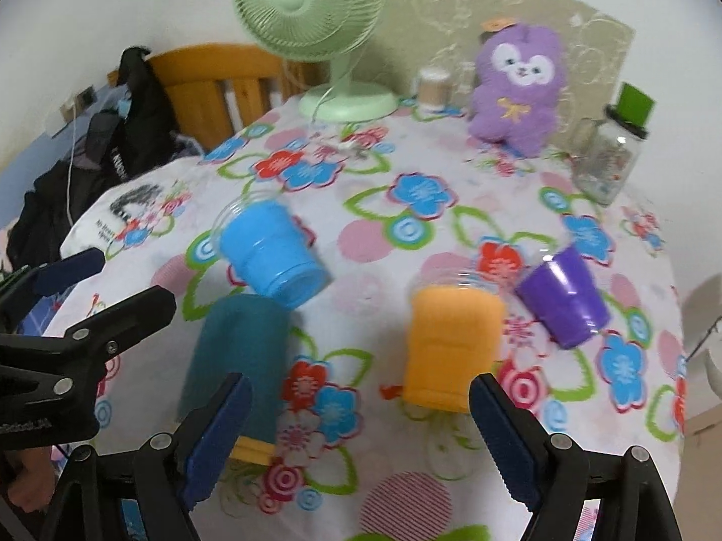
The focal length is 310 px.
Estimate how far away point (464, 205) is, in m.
0.323
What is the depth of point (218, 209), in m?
0.325
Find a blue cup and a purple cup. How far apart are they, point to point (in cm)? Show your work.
Blue cup: pixel (255, 232), depth ≈ 21.6 cm
Purple cup: pixel (559, 291), depth ≈ 20.1 cm
Offset in the image plane ≈ 23.3 cm
Depth offset = 21.6 - 20.1 = 1.5 cm
Distance = sqrt(offset in the image plane^2 + depth offset^2) = sqrt(23.3^2 + 1.5^2) = 23.3 cm
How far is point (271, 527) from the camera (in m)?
0.159
